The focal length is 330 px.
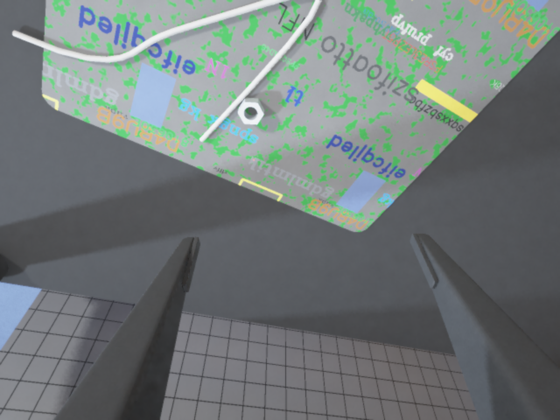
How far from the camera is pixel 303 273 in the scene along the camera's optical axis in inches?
17.14

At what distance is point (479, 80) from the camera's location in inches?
10.60

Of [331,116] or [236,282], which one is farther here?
[236,282]

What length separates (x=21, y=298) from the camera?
5.001 feet

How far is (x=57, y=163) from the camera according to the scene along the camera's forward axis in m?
0.33

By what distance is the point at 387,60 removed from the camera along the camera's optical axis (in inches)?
10.23

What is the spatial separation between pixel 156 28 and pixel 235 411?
0.58 meters

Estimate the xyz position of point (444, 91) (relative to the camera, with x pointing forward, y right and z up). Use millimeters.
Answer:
(275, 139, 100)

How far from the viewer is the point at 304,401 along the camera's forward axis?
0.61 metres

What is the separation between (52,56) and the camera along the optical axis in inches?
10.20

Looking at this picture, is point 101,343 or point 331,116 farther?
point 101,343

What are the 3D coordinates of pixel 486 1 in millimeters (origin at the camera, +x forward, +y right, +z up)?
(233, 148, 149)

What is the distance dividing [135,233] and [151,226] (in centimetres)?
2.6

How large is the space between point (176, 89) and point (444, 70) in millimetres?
221

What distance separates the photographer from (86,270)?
43.4cm

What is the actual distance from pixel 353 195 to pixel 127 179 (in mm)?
238

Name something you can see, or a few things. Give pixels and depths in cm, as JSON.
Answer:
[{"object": "nut", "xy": [248, 117], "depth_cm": 28.5}]

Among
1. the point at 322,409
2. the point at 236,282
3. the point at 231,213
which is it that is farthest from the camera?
the point at 322,409
